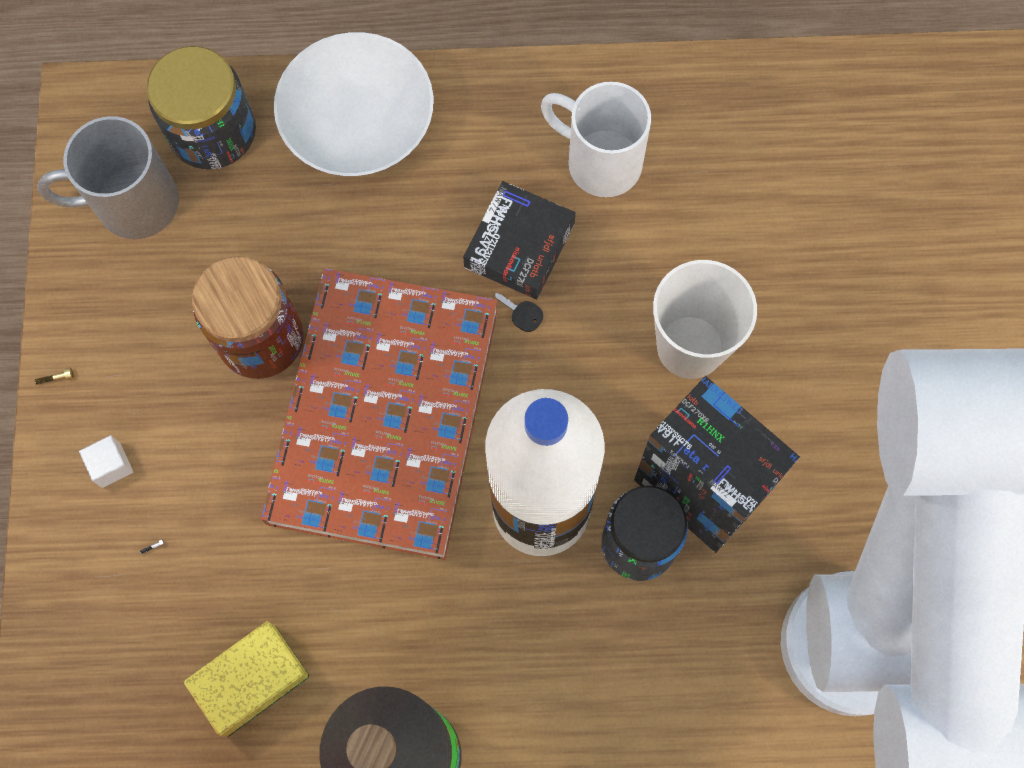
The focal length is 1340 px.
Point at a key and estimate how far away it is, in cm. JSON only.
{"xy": [523, 313], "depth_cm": 125.9}
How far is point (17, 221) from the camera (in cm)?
216.9
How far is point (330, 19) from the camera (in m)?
2.27
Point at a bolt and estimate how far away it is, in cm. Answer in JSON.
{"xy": [57, 376], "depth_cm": 124.1}
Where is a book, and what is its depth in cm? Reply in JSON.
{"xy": [381, 414], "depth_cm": 120.5}
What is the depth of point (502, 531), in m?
1.18
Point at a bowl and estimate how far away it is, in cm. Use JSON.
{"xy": [353, 104], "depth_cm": 132.2}
